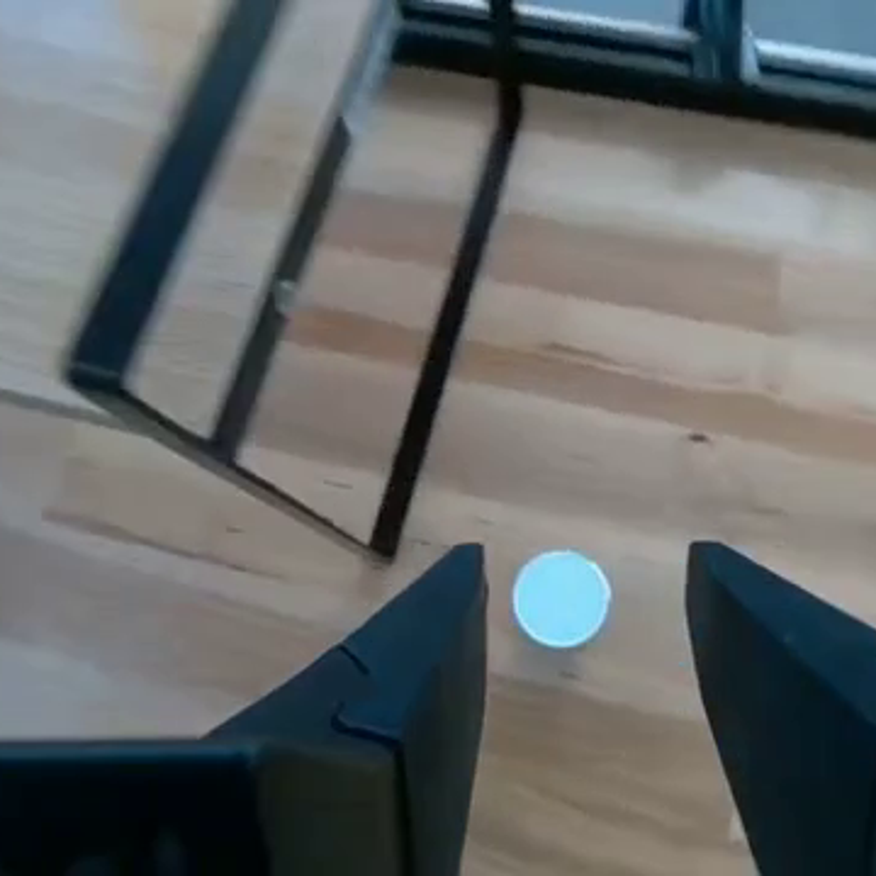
**How wide does the hand have to open to take the white cap seen at (560, 582)? [mm] Reply in plain English.**
The white cap seen at (560, 582): about 26 mm.

**How far is the white cap seen at (560, 582) from where the picture was taken? [mm] Reply in plain English.**
Around 218 mm.

